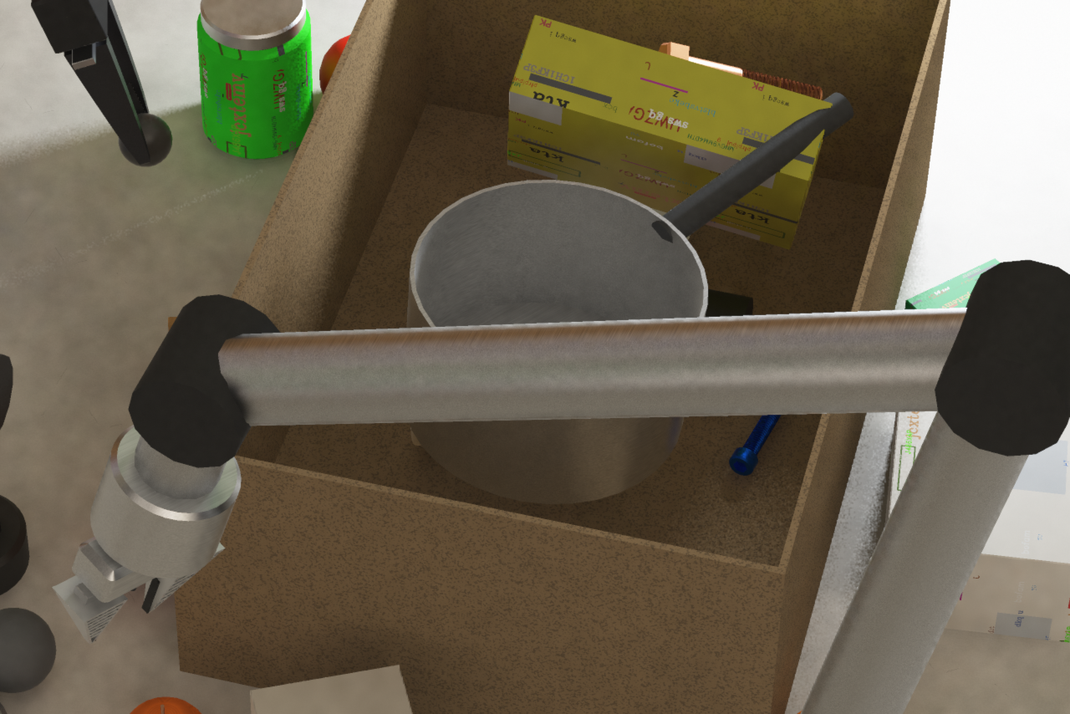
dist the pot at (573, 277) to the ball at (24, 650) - 1.5 ft
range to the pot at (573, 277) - 8.5 ft
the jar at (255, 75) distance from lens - 9.1 ft
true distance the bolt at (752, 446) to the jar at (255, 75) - 1.6 ft
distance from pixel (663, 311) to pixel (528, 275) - 0.3 ft
